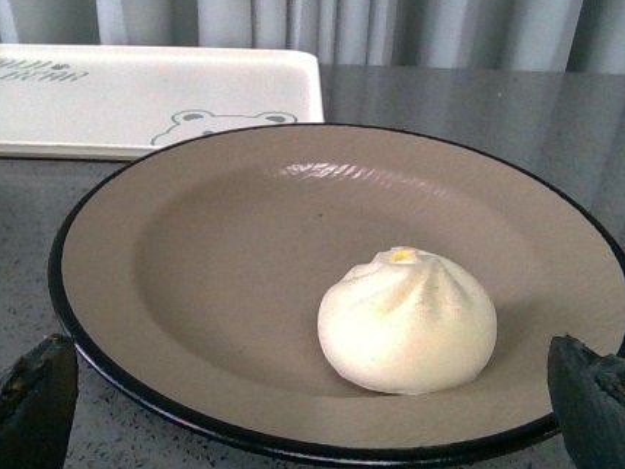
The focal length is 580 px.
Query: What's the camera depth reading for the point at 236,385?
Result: 17.6 centimeters.
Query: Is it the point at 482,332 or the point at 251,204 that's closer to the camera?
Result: The nearer one is the point at 482,332.
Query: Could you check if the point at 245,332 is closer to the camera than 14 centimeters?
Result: No.
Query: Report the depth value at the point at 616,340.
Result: About 19.5 centimeters from the camera.
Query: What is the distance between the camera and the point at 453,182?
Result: Maybe 29.9 centimeters.
